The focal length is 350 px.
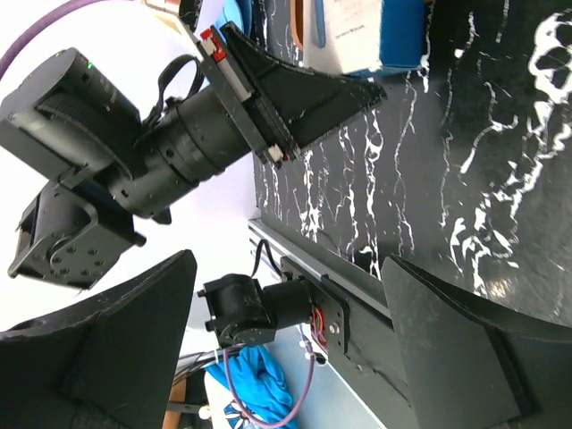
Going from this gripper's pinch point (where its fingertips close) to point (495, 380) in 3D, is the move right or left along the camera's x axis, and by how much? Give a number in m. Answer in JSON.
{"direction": "right", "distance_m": 0.042}

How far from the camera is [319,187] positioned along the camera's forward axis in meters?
0.443

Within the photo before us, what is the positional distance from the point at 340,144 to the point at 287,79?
0.155m

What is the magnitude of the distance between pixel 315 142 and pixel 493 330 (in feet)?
0.640

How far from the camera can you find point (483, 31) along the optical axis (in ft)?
0.694

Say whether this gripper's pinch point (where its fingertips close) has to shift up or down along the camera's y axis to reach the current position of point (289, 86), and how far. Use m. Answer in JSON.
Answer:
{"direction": "up", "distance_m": 0.110}

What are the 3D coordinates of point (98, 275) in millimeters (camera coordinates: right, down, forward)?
(-147, 44, 268)

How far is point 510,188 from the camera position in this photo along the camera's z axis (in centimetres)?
21.1

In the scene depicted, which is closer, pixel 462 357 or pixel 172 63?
pixel 462 357

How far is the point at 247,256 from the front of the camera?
0.793 meters

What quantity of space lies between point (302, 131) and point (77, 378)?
20.5cm

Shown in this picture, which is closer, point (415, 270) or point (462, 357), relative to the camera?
point (462, 357)

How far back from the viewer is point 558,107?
18.1 cm

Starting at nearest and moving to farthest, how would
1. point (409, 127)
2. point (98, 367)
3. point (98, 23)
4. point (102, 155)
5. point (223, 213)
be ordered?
point (98, 367) < point (102, 155) < point (409, 127) < point (98, 23) < point (223, 213)

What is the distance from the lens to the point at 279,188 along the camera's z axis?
57.1 cm

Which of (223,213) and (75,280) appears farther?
(223,213)

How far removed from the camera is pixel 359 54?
0.754ft

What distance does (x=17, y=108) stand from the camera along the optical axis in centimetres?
19.0

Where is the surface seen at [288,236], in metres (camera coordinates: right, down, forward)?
(-0.002, 0.030, 0.583)

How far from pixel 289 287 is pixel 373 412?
0.182m

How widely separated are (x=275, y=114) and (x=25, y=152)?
0.501 feet

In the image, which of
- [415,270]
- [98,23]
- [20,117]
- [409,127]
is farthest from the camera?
[98,23]

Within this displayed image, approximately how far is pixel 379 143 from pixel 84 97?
0.235 meters

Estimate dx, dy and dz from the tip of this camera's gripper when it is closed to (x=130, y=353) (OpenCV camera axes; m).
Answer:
(-0.041, 0.016, -0.057)

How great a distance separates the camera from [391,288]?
0.138 meters

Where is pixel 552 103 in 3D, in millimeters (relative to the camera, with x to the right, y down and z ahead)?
(139, -61, 183)

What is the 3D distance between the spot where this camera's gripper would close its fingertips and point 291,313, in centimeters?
34.0
